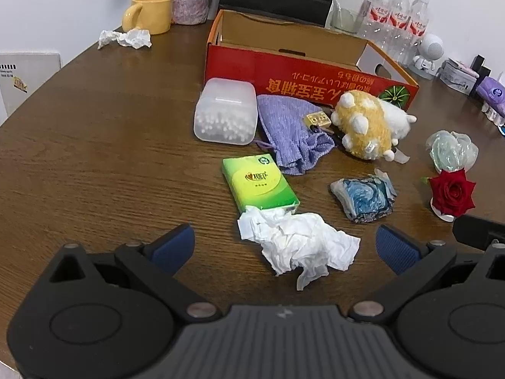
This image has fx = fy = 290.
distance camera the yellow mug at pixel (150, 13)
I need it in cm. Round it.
49 cm

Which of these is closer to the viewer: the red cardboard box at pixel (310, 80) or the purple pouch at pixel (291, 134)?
the purple pouch

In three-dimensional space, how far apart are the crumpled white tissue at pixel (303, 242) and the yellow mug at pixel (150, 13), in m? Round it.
0.54 m

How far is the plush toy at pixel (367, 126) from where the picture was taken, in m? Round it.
0.31 m

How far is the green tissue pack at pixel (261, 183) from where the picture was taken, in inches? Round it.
10 in

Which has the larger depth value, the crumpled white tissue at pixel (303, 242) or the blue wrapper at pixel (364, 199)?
the blue wrapper

